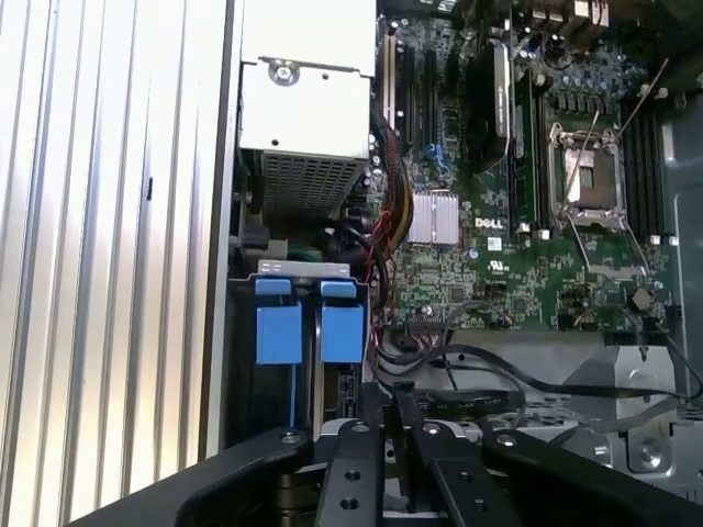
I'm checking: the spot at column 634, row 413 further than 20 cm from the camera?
yes

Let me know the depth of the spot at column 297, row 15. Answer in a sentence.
The spot at column 297, row 15 has a depth from the camera of 21 cm.

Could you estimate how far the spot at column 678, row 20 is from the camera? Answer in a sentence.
The spot at column 678, row 20 sits 39 cm from the camera.

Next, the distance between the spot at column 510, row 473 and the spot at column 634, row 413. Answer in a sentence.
The straight-line distance between the spot at column 510, row 473 and the spot at column 634, row 413 is 25 cm.

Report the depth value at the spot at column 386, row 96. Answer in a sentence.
The range from the camera to the spot at column 386, row 96 is 36 cm.

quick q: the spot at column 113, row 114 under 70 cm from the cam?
yes

